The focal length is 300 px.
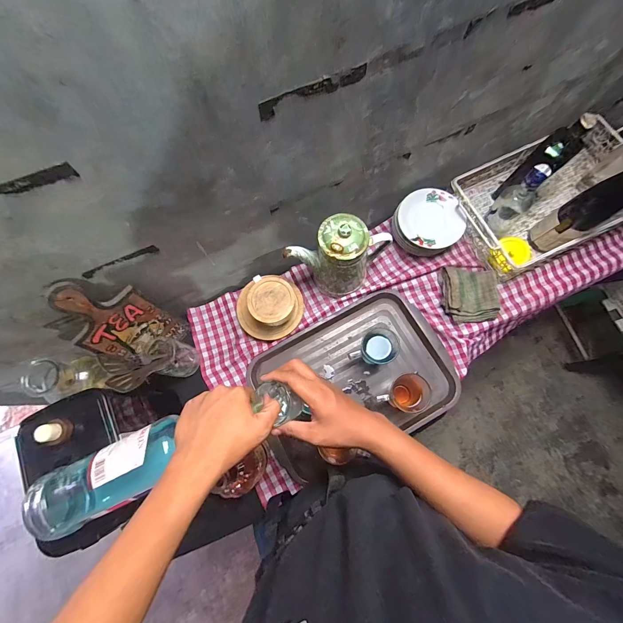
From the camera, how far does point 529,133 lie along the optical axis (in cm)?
70.3

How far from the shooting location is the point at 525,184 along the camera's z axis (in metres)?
0.575

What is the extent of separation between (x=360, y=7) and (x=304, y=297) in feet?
1.714

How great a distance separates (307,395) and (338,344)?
0.353 metres

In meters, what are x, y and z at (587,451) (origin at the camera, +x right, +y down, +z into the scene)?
(1.210, 0.611, 1.331)

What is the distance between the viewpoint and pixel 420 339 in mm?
711

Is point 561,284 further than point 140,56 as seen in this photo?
Yes

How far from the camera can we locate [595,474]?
4.275ft

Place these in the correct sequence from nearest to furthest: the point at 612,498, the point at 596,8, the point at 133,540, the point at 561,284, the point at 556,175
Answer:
the point at 133,540, the point at 596,8, the point at 561,284, the point at 556,175, the point at 612,498

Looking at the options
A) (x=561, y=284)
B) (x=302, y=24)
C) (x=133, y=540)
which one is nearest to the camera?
(x=133, y=540)

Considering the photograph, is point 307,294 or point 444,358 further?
point 307,294

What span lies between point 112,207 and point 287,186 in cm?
26.4

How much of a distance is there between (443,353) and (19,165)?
29.46 inches

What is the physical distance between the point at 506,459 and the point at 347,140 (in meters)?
1.455

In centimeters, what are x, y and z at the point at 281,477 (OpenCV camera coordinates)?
(-6.3, 35.0, 64.1)

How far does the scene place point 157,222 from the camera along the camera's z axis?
0.467m

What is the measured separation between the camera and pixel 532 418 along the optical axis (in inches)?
53.53

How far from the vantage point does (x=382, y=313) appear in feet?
2.399

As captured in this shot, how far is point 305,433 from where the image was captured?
374mm

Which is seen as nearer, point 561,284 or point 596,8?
point 596,8

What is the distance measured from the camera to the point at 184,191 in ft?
1.434

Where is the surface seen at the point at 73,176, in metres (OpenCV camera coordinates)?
(-0.273, -0.155, 0.349)

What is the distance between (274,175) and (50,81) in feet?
0.907
